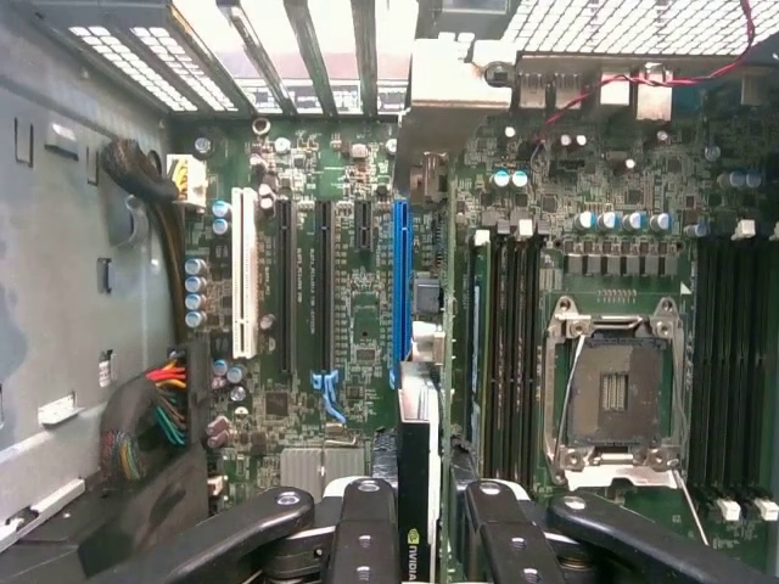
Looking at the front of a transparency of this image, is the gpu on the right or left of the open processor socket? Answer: Left
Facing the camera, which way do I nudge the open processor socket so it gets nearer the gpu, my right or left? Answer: Right
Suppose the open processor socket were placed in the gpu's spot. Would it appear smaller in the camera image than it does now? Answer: No
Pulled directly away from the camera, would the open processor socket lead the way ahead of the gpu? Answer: Yes
